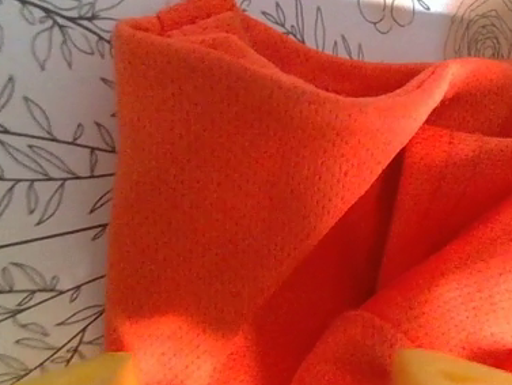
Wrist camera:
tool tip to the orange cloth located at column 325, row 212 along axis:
8 millimetres.
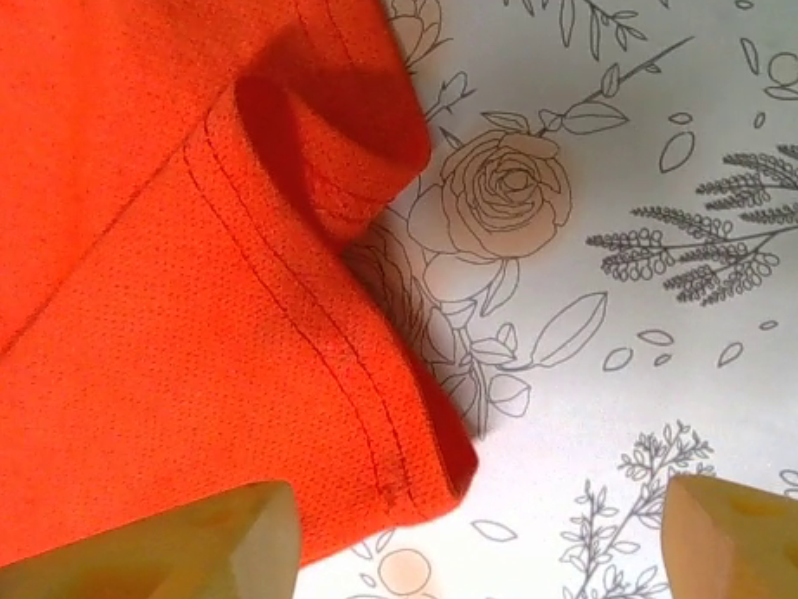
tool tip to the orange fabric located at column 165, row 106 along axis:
76 millimetres.
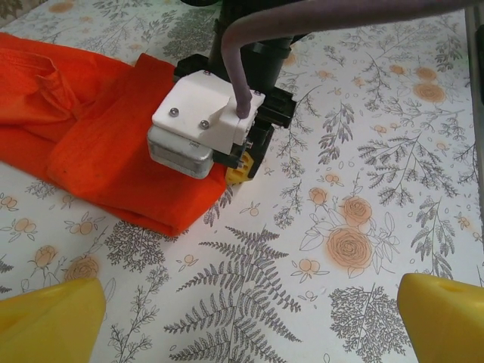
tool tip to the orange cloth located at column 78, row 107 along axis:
261 millimetres.
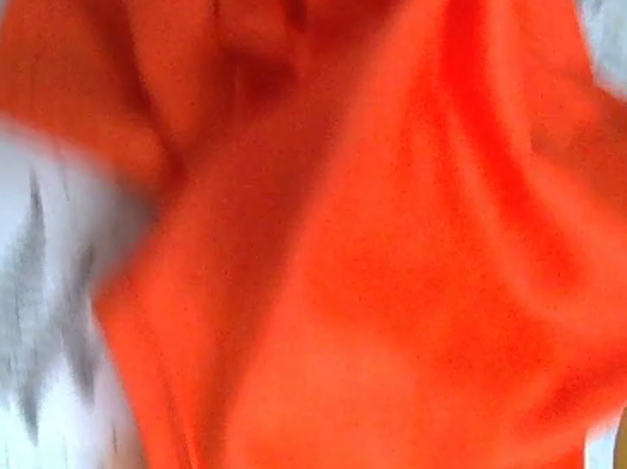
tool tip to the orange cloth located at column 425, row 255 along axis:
129 millimetres.
